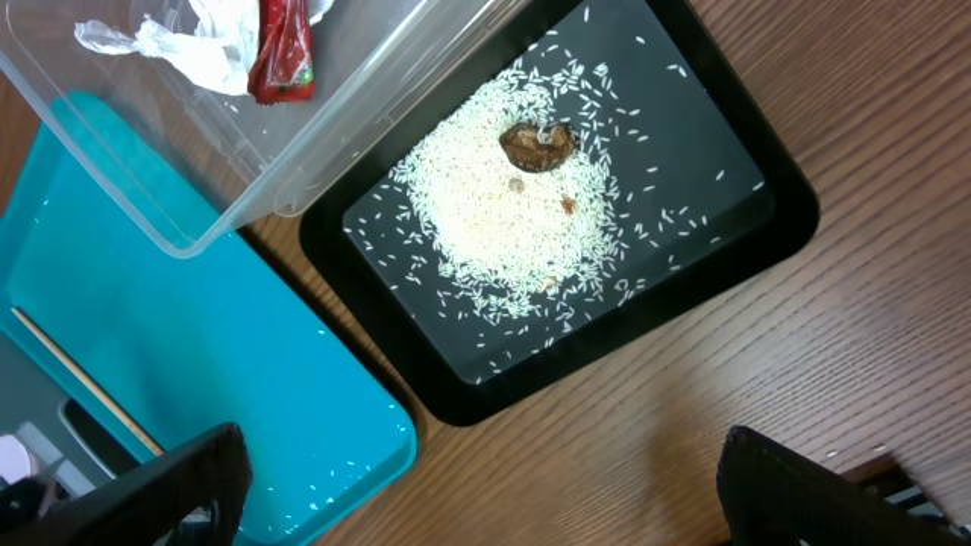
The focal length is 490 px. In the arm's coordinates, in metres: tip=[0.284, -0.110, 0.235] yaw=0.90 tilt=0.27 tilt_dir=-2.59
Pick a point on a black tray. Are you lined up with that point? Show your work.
Black tray: at (760, 228)
Where the gripper would land: (578, 205)
Offset right in the picture ≈ 0.107 m
Offset up in the picture ≈ -0.007 m
Picture right, in the arm's axes = (cos(yaw), sin(yaw)) = (cos(0.90), sin(0.90)) = (0.622, 0.783)
Picture up, in the arm's axes = (-sin(yaw), cos(yaw)) = (-0.783, 0.622)
Move = offset right * picture right + offset up * picture up = 0.107 * (0.622, 0.783) + (-0.007) * (-0.783, 0.622) = (0.072, 0.079) m
Goal = tip + move = (0.284, -0.110) + (0.072, 0.079) = (0.356, -0.031) m
Distance to move = sqrt(0.072^2 + 0.079^2) = 0.107 m
Lined up (within 0.02 m)? 0.107 >= 0.02, so no
